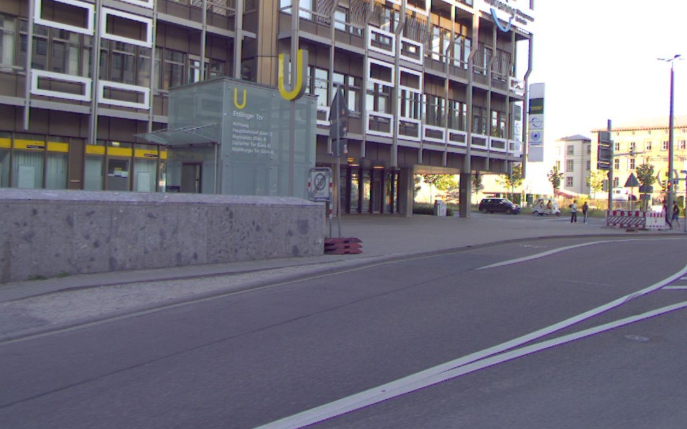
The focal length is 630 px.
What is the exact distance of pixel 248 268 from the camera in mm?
10389

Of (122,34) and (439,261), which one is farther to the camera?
(122,34)

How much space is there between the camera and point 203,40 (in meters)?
27.4

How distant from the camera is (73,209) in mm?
8948

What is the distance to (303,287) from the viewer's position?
8.60 meters

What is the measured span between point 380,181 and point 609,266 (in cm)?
3327

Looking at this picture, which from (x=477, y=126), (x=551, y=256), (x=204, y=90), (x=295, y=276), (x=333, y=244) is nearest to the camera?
(x=295, y=276)

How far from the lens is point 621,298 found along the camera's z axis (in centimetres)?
846

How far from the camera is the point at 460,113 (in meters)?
41.2

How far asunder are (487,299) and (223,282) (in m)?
3.44

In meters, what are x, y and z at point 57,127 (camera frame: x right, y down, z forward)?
(-10.71, -3.11, 22.23)

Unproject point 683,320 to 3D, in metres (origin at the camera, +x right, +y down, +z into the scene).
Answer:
(3.58, 1.07, 7.23)

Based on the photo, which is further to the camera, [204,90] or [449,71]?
[449,71]

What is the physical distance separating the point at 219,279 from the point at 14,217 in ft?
9.92

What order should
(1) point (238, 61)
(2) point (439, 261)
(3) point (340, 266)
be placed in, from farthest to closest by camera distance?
1. (1) point (238, 61)
2. (2) point (439, 261)
3. (3) point (340, 266)

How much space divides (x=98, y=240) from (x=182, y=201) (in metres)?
1.61

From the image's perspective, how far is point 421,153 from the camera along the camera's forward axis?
3705 cm

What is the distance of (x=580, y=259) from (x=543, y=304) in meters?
6.68

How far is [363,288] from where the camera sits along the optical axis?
8.75 metres

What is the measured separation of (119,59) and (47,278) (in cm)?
2173

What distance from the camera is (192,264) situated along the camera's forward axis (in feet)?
33.4

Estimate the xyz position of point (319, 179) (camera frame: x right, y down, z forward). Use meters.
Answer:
(-0.55, -0.75, 13.91)

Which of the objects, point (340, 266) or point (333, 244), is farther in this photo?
point (333, 244)
